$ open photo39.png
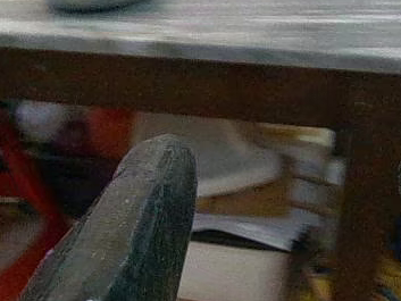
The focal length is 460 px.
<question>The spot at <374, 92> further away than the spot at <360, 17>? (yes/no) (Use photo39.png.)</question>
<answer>no</answer>
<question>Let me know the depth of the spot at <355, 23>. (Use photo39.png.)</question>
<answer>39.6 cm</answer>
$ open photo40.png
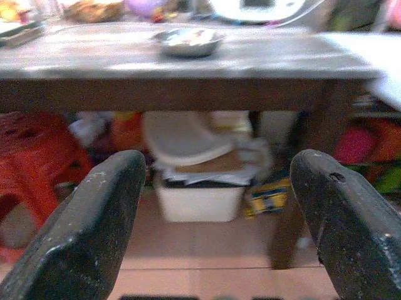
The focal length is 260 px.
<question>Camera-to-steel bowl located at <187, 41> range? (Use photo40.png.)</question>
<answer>46.9 cm</answer>
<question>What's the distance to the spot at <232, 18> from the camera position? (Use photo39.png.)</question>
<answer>42.3 cm</answer>
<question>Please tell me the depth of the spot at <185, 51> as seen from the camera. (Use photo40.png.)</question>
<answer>44.1 cm</answer>
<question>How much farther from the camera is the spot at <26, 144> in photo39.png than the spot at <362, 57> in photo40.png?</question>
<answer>67.4 cm</answer>
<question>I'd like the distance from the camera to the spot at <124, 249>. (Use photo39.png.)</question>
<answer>6.4 cm</answer>
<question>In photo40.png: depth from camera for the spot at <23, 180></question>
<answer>65.0 cm</answer>
